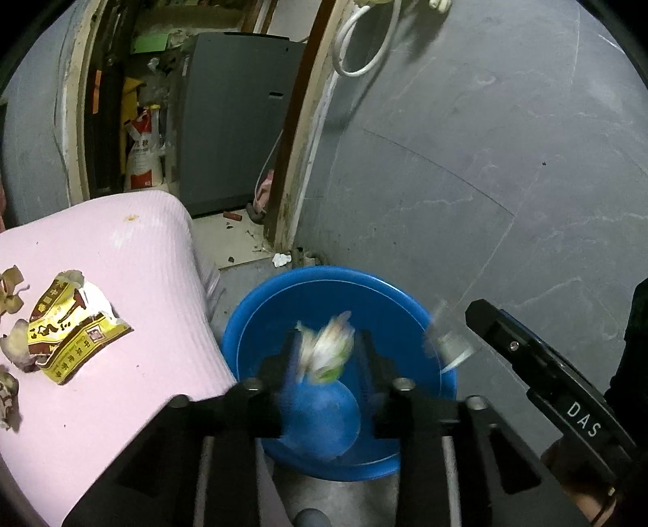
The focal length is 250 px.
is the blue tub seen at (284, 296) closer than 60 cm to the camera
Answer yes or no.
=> yes
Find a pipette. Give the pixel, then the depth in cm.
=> There isn't a pipette in this view.
